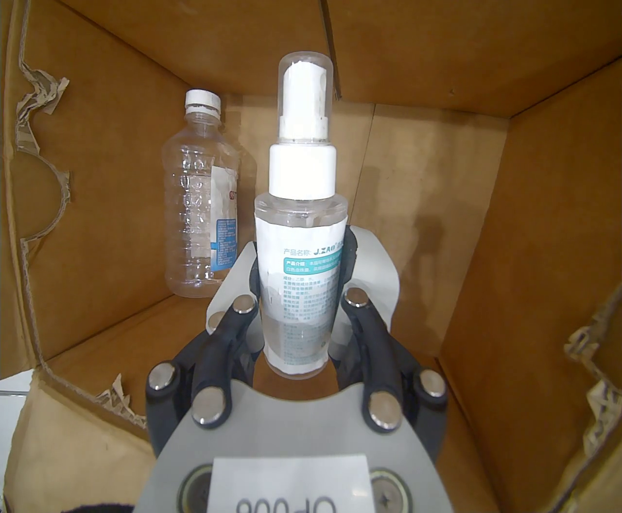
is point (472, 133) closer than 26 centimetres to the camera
yes
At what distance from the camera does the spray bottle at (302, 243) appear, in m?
0.088 metres
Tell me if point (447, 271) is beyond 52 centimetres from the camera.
no
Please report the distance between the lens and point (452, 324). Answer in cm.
21.2 centimetres
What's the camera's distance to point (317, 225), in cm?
8.6 centimetres
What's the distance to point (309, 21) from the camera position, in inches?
4.5 inches
